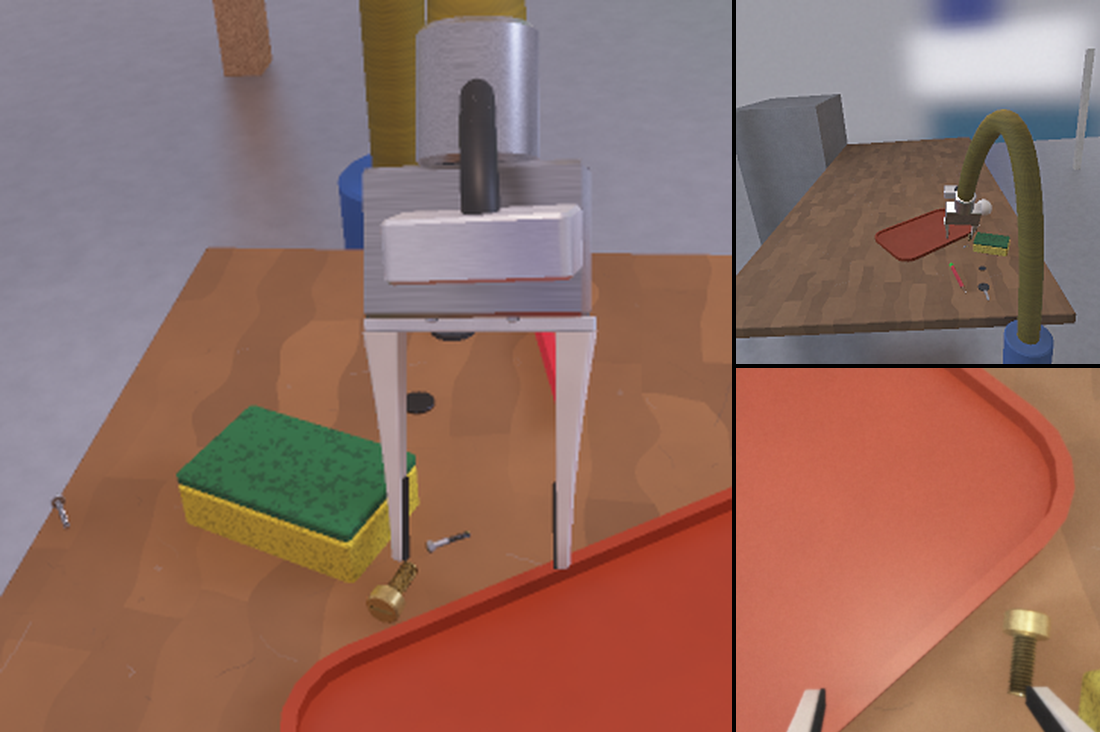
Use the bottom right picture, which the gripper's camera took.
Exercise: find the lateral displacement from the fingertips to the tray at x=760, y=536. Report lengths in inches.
I'd say 2.5 inches to the left.
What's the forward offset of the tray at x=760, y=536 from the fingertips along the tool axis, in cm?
Roughly 4.7 centimeters.
